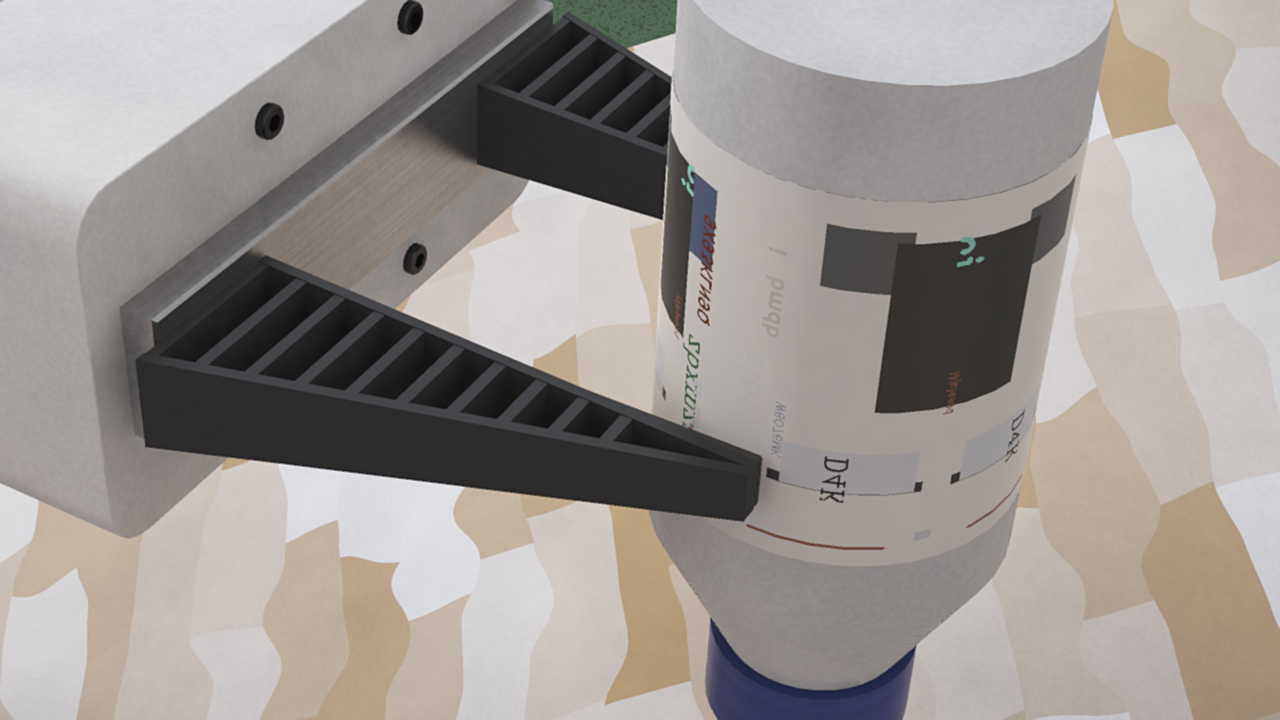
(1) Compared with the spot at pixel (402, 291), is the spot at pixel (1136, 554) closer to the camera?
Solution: no
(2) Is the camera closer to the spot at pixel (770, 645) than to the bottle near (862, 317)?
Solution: no
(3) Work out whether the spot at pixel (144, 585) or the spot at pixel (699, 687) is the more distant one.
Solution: It would be the spot at pixel (144, 585).
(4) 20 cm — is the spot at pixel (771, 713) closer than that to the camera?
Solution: no
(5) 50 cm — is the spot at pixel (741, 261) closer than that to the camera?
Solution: yes
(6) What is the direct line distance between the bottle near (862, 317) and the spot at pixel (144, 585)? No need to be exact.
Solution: It comes to 36 cm.
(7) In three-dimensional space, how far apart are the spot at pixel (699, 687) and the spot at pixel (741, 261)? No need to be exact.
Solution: approx 25 cm
